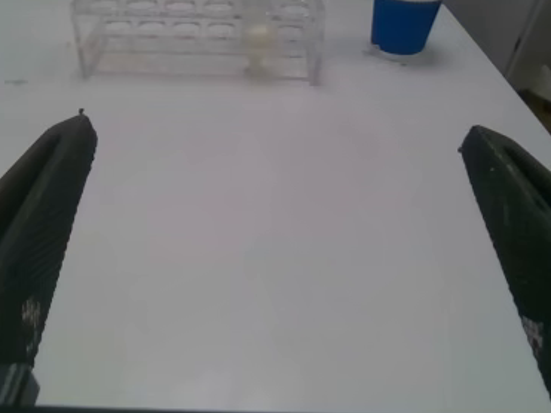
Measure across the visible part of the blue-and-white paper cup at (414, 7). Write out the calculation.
True span ≈ 6.2 cm
Opposite edges: (375, 5), (437, 9)
Apparent span = sqrt((437 - 375)^2 + (9 - 5)^2) = 62 px
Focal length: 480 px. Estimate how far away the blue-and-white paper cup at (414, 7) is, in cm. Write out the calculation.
Depth = focal length * true span / apparent span = 480 * 6.2 / 62 = 48.0 cm
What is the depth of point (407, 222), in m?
0.342
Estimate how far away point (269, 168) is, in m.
0.383
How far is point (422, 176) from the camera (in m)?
0.379
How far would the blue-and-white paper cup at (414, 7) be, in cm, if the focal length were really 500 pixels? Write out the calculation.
Depth = focal length * true span / apparent span = 500 * 6.2 / 62 = 50.0 cm
